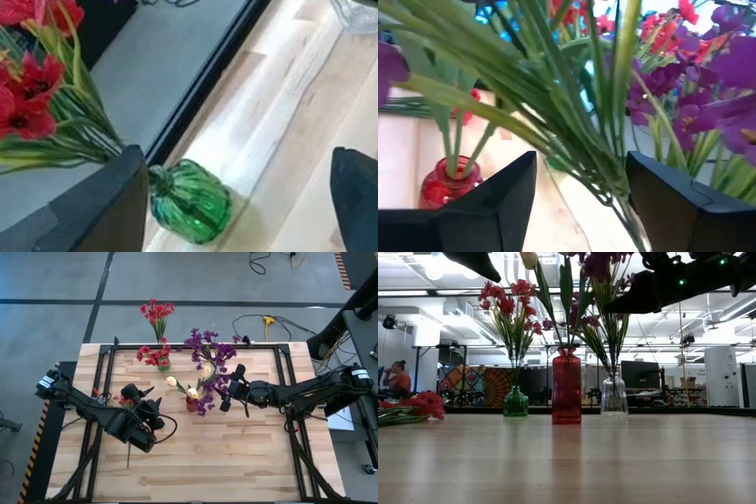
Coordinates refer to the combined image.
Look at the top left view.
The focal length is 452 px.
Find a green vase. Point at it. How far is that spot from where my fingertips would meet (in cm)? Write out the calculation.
Where the fingertips would meet: at (241, 166), depth ~ 11.0 cm
Green vase: at (189, 201), depth ~ 40.9 cm
Forward = object depth - fingertip depth = 40.9 - 11.0 = 29.9 cm
Right of the fingertips ~ -1.9 cm
Down from the fingertips ~ 8.4 cm
Total distance = sqrt(forward**2 + right**2 + down**2) = sqrt(29.9**2 + (-1.9)**2 + 8.4**2) = 31.1 cm
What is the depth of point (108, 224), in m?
0.074
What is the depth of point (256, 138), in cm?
46.5
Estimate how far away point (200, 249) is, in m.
0.428
